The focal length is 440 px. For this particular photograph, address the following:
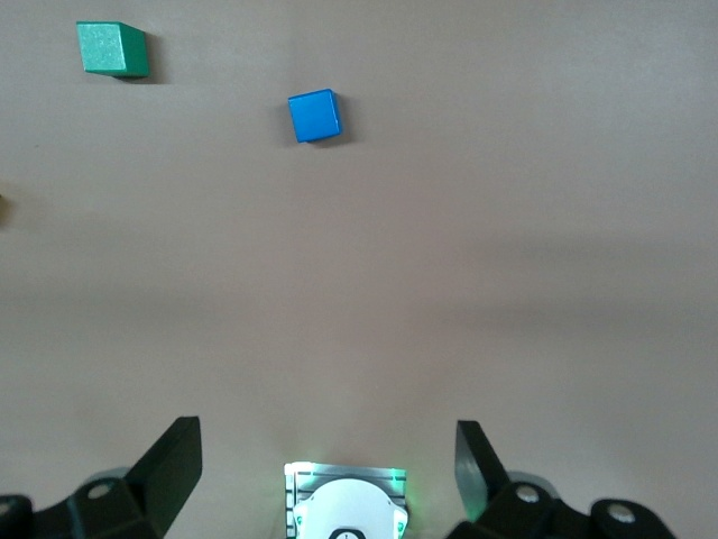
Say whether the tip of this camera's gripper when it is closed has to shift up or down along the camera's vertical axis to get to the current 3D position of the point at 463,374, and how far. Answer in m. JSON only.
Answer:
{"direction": "down", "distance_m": 0.091}

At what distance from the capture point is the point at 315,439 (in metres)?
0.681

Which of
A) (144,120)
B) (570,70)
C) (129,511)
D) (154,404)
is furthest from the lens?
(154,404)

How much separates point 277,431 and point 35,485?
1.460ft

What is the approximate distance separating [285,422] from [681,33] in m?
0.718

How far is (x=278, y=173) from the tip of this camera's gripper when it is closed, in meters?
0.440

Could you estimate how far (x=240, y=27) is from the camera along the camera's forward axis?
1.642 ft

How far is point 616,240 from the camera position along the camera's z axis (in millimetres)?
562

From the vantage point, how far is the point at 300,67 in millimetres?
512

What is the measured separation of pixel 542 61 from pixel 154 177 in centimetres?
49.8

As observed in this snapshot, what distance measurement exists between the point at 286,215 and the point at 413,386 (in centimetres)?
31.0

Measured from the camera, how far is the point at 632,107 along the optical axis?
0.510 metres

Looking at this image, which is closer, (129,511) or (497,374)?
(129,511)

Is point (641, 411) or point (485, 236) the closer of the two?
point (485, 236)

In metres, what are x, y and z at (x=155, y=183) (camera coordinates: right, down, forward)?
(-0.269, -0.114, 0.563)

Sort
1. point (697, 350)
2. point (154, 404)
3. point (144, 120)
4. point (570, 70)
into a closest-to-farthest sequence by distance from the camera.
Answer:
point (570, 70) < point (144, 120) < point (697, 350) < point (154, 404)

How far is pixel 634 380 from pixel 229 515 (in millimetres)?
686

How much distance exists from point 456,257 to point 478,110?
0.607 feet

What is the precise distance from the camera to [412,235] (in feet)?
1.873

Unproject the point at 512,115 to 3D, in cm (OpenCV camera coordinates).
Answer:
(18.0, -18.7, 51.9)

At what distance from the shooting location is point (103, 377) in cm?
66.2

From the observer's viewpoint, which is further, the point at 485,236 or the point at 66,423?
the point at 66,423

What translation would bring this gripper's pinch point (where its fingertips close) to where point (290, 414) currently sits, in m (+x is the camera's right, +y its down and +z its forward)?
(-0.100, 0.162, 0.504)

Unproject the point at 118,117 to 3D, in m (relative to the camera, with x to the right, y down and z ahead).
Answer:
(-0.304, -0.192, 0.538)

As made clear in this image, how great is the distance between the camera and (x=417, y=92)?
0.515 metres

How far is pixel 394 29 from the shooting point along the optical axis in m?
0.495

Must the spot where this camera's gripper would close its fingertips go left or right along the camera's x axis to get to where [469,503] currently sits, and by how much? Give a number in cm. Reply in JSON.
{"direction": "right", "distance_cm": 4.3}
